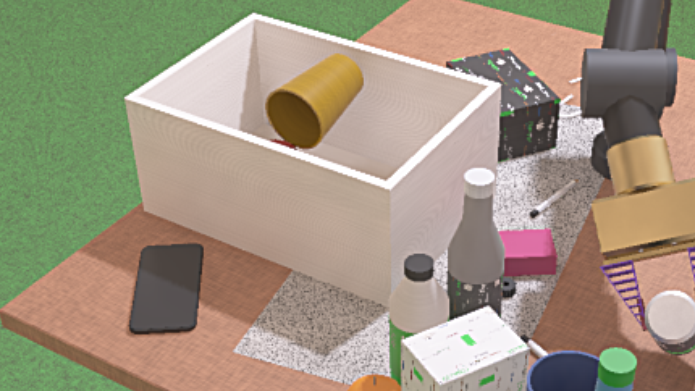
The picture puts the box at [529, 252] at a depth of 5 ft.
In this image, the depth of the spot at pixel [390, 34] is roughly 6 ft.
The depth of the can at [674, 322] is 4 ft.
